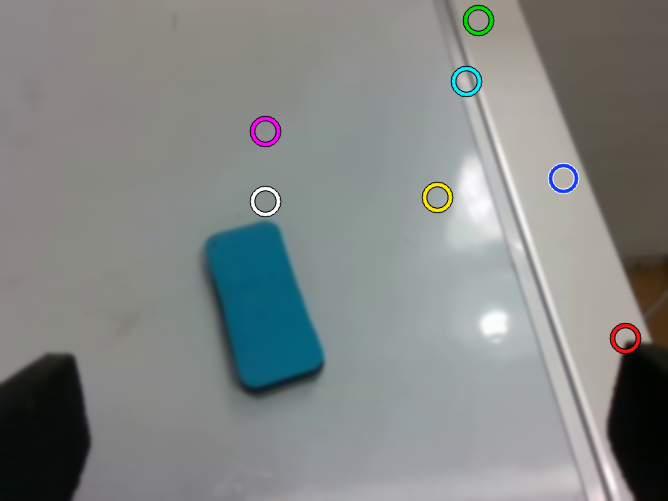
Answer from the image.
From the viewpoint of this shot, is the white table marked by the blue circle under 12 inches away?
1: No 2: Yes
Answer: 1
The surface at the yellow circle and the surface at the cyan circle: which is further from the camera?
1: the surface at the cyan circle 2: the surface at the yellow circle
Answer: 1
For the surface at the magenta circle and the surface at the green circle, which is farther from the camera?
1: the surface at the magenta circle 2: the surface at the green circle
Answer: 2
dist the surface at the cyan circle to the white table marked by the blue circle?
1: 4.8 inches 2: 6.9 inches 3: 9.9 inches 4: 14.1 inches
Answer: 1
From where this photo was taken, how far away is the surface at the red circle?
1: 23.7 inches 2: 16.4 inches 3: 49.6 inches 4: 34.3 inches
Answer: 2
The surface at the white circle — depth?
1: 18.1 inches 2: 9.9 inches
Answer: 1
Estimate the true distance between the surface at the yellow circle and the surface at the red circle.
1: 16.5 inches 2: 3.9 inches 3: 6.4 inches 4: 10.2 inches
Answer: 3
